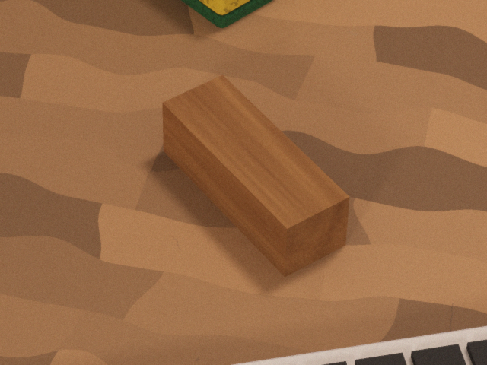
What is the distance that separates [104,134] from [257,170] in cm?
7.7

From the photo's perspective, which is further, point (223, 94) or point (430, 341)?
point (223, 94)

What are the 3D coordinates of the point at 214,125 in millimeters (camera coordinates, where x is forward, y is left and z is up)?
(628, 10, 21)

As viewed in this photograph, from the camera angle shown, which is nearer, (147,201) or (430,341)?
(430,341)

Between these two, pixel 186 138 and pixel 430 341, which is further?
pixel 186 138

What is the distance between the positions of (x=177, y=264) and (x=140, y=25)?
0.132 meters

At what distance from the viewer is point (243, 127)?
2.059ft

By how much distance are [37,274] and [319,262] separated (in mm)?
100

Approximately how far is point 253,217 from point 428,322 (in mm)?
71

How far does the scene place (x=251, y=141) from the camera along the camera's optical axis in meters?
0.622

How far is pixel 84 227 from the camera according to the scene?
2.052 ft

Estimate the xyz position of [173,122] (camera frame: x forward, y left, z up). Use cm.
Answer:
(63.6, 2.6, 2.2)

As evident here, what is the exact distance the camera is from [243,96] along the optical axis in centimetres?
63.9

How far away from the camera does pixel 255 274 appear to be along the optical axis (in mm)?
611

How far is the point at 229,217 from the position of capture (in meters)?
0.628

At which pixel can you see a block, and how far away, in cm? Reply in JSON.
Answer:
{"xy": [255, 175], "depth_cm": 61.0}

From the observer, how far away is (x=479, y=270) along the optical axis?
61.4 centimetres

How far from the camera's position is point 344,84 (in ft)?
2.237
